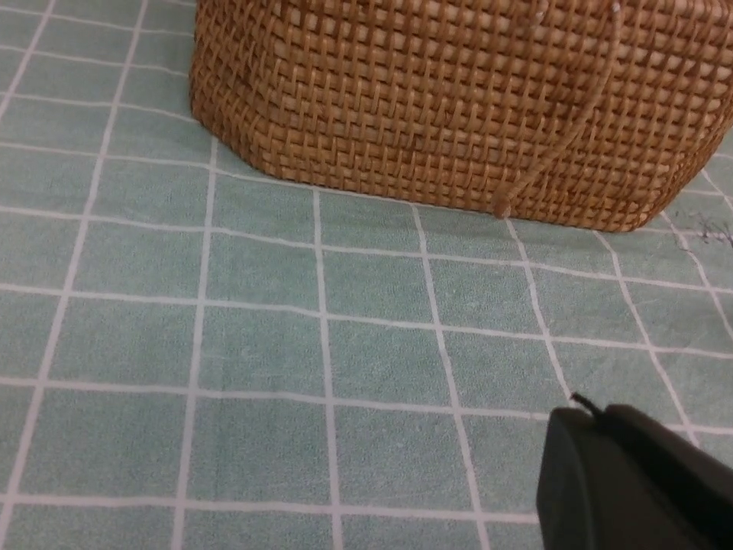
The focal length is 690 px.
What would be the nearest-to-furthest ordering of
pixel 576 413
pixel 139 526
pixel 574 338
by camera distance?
pixel 576 413 < pixel 139 526 < pixel 574 338

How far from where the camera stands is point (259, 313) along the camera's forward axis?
25.7cm

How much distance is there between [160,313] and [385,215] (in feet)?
0.387

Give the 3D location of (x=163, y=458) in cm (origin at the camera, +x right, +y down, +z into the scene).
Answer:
(-6.2, 5.6, 20.6)

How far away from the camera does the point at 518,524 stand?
22.4 centimetres

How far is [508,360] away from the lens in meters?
0.274

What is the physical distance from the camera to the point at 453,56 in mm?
281

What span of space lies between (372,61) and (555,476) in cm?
20.9

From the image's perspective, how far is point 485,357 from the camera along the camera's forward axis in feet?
0.894

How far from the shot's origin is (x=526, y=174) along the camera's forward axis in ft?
1.053

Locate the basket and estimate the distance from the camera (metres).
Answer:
(443, 98), 0.293 metres

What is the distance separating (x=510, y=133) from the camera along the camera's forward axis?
30.6 cm

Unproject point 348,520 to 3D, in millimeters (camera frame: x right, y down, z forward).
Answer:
(-5, 75, 209)

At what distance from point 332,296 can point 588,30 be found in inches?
5.64

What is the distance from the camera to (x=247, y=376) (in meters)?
0.236

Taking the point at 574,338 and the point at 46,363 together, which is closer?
the point at 46,363

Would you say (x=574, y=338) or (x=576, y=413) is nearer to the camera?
(x=576, y=413)

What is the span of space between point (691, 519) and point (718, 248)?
0.318 m
